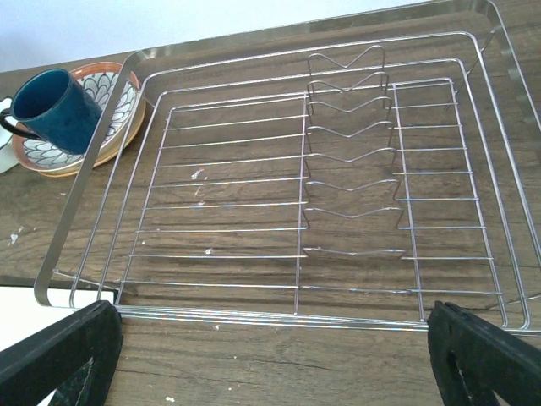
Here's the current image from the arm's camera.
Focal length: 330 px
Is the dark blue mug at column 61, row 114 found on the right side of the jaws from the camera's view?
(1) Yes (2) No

2

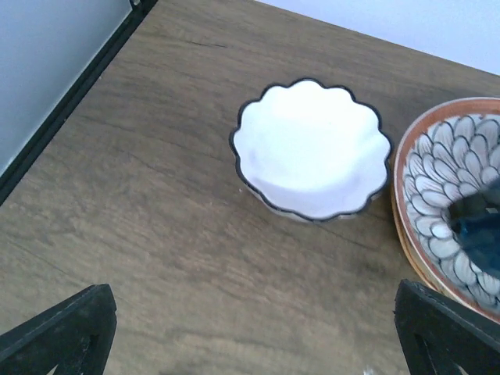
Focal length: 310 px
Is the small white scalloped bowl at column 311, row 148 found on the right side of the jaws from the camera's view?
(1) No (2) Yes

2

